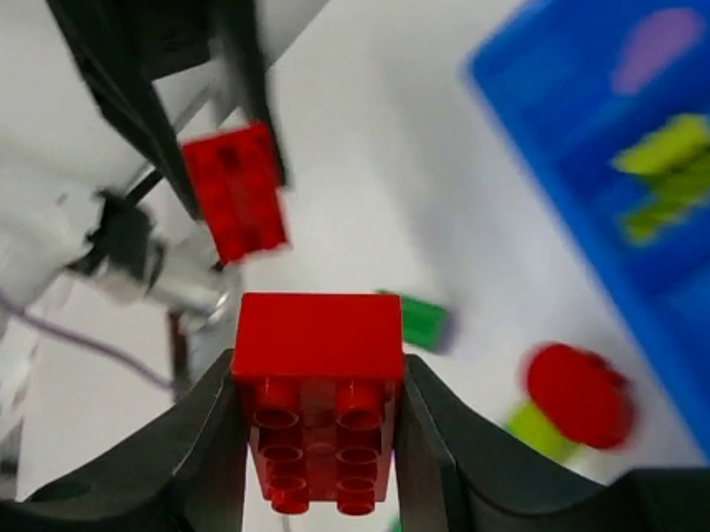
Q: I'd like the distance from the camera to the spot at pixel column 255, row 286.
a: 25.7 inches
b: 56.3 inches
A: a: 25.7 inches
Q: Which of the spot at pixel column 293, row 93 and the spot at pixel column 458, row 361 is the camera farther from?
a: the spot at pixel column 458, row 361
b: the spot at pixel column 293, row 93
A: b: the spot at pixel column 293, row 93
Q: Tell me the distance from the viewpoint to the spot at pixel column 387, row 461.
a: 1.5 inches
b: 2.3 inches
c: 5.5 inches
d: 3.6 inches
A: c: 5.5 inches
